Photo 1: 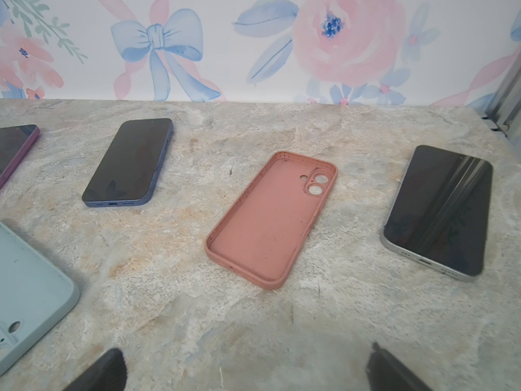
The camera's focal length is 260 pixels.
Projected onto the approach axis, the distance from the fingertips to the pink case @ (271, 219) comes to 151 mm.
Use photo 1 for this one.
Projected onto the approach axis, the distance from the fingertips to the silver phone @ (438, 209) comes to 141 mm.
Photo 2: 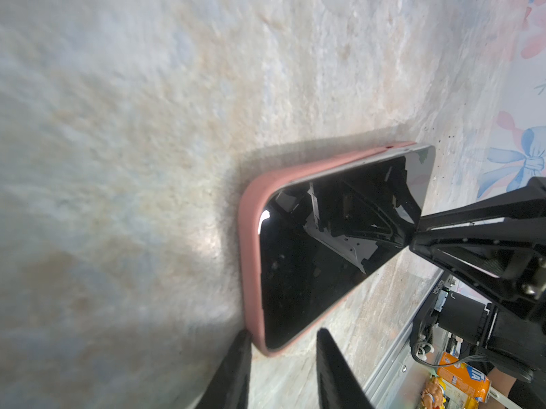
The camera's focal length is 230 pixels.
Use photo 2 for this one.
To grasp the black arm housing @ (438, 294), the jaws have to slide right.
